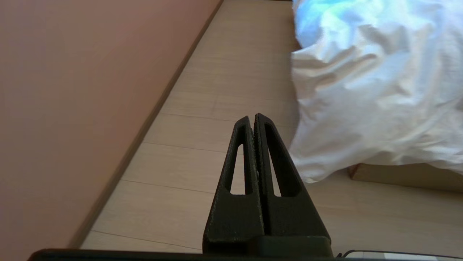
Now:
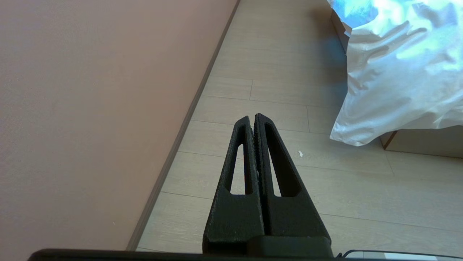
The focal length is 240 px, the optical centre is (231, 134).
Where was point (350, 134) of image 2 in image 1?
[302, 169]
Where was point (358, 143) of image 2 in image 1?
[311, 180]
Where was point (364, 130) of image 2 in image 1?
[316, 166]
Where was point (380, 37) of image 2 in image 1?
[325, 62]
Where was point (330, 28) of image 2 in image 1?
hidden
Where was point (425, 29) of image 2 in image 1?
[375, 56]
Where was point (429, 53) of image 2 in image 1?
[380, 83]
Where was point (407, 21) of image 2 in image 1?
[353, 46]
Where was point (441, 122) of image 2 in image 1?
[403, 158]
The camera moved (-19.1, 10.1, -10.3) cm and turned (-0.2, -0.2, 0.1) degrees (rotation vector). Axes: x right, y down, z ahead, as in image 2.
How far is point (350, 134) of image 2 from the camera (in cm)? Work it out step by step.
In image 1: (302, 169)
Lens distortion: small
With the camera's turn undone = (302, 169) rotated by (0.2, 0.2, -0.1) degrees = (303, 168)
Parallax in x = 303 − 350 = -47 px
Pixels from centre = 303 − 231 = 72 px
Depth = (focal length × move right − pixels from centre × move ahead) ÷ parallax = (240 × (-19.1) − 72 × (-10.3)) ÷ (-47) = (-4584 − (-741.6)) ÷ (-47) = -3842.4 ÷ (-47) = 81.8 cm
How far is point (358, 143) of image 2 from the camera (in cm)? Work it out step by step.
In image 1: (311, 180)
Lens distortion: small
With the camera's turn undone = (311, 180) rotated by (0.2, 0.2, -0.1) degrees = (312, 179)
Parallax in x = 312 − 358 = -46 px
Pixels from centre = 312 − 231 = 81 px
Depth = (focal length × move right − pixels from centre × move ahead) ÷ parallax = (240 × (-19.1) − 81 × (-10.3)) ÷ (-46) = (-4584 − (-834.3)) ÷ (-46) = -3749.7 ÷ (-46) = 81.5 cm
